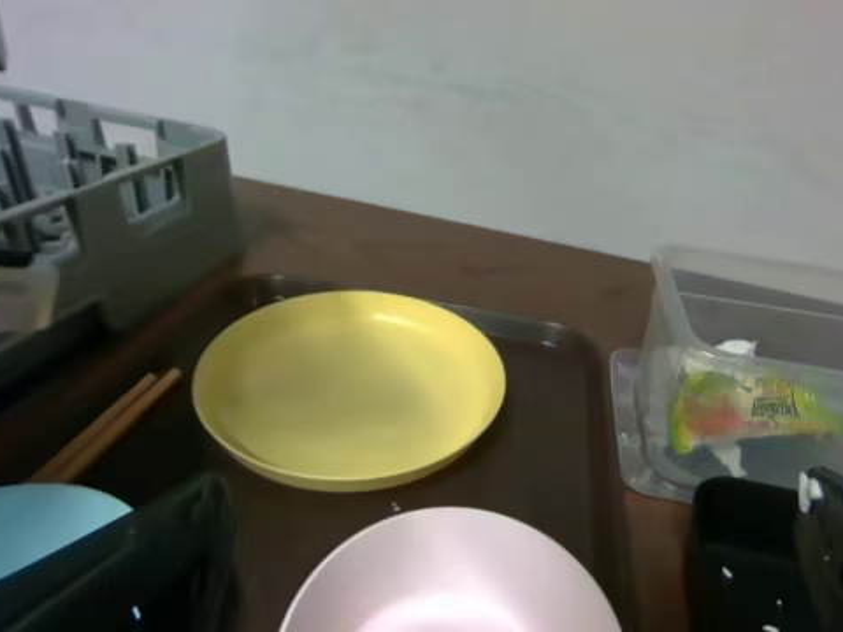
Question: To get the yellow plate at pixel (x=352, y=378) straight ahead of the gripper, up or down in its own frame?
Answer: Down.

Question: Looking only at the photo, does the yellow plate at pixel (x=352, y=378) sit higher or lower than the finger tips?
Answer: Higher.

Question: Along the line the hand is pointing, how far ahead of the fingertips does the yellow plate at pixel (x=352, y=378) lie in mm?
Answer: Approx. 248 millimetres.

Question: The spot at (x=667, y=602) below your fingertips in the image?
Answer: Yes.

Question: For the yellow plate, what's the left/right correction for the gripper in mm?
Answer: 101 millimetres left.

